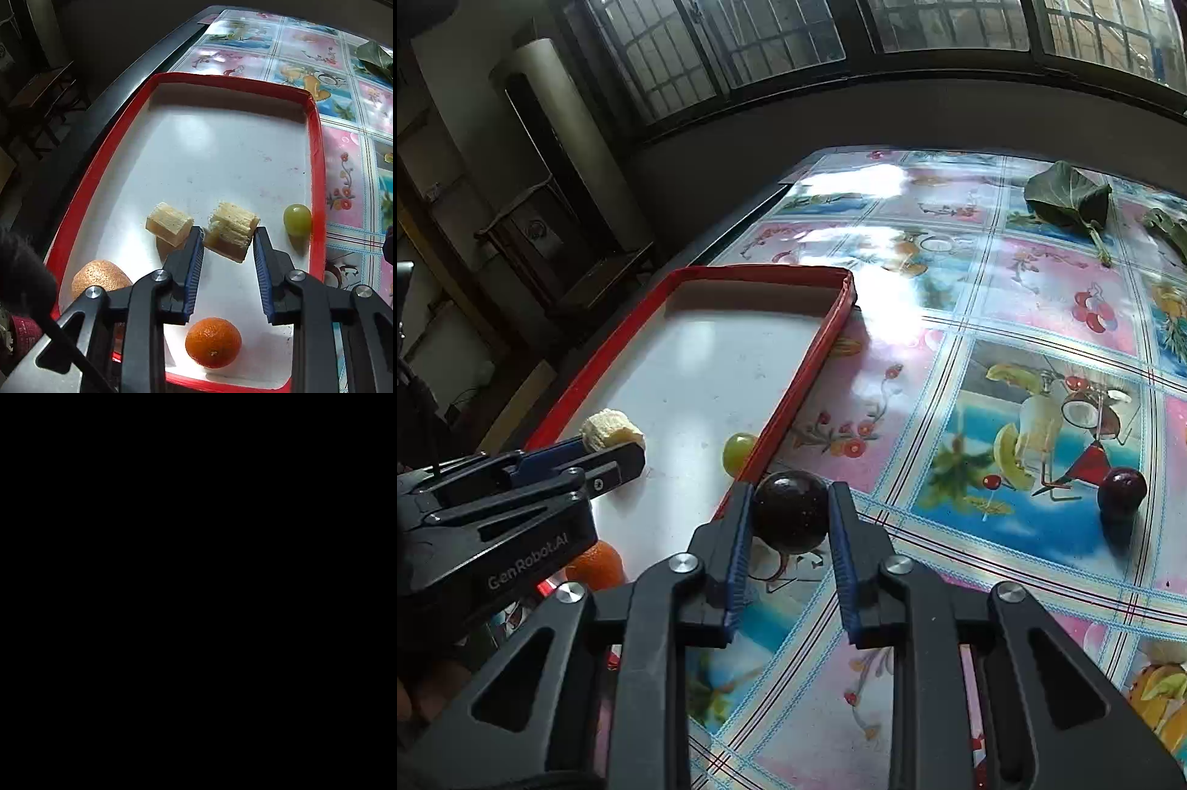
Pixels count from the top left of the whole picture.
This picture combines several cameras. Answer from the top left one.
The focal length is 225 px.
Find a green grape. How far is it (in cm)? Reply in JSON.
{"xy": [297, 219], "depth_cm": 16.8}
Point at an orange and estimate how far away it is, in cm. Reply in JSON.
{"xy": [214, 346], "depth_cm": 10.4}
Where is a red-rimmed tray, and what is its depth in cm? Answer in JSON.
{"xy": [318, 184], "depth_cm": 18.1}
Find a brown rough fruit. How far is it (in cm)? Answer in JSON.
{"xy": [100, 278], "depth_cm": 11.9}
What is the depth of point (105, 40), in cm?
124.6
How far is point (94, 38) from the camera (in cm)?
122.3
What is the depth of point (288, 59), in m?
0.35
